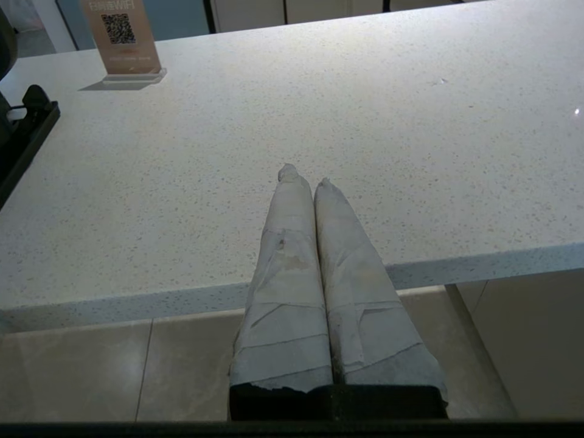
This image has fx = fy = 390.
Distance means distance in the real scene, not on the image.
- distance the spot at pixel (497, 27) and the spot at pixel (58, 410)
Reply in plain English.
- 1.441 meters
- The spot at pixel (204, 280) is how far from the spot at pixel (100, 208)? Reply in plain English.
- Just about 0.159 meters.
- What is the distance between the camera and the spot at pixel (14, 94)? Reply in plain English.
- Roughly 0.623 meters.
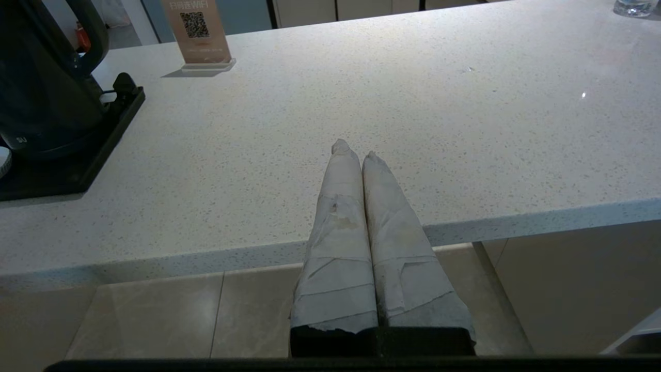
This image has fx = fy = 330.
- distance the spot at pixel (19, 33) and the spot at pixel (129, 142)
Reply in plain English.
- 0.161 meters
- The spot at pixel (63, 101) is how far from the spot at pixel (136, 169)? Reply in plain English.
- Just about 0.130 meters.
- What is the distance between the camera and the spot at pixel (136, 169)? Reply in plain English.
- Roughly 0.427 meters.
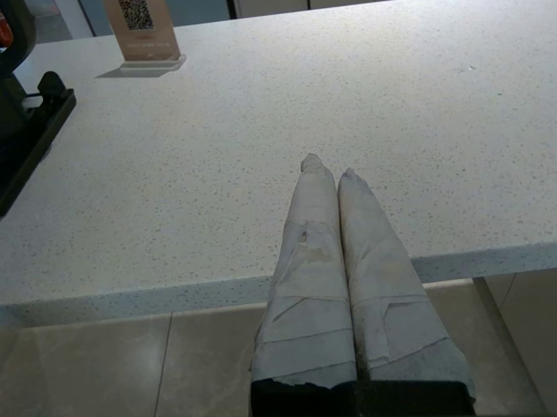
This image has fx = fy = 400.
- distance the spot at pixel (23, 364) and the spot at pixel (262, 255)
Reply in plain English.
- 1.326 meters
- The spot at pixel (450, 318) is how far from the spot at pixel (19, 392)? Reply in plain English.
- Just about 1.321 meters.
- What is the distance between the camera and the spot at pixel (262, 255)? Reply in plain English.
- Roughly 0.336 meters.
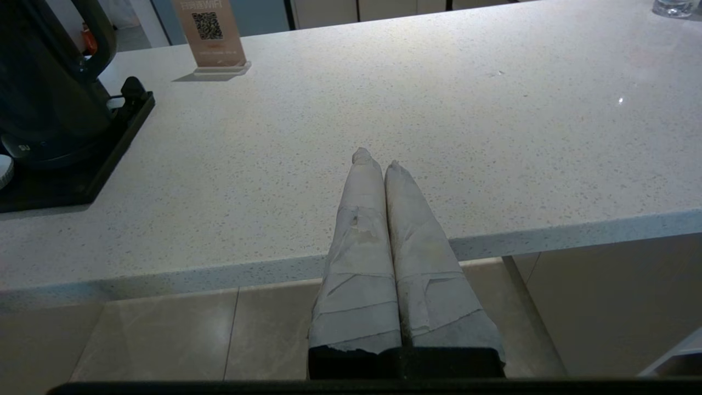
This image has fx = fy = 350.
- distance the spot at pixel (184, 94) and the spot at pixel (28, 75)
Reply in plain English.
- 0.211 meters
- The spot at pixel (130, 334) is how far from the spot at pixel (228, 325)? Reply in plain English.
- Just about 0.356 meters.
- What is the distance between the camera and the spot at pixel (621, 267)? Reply in plain English.
- Roughly 0.692 meters.
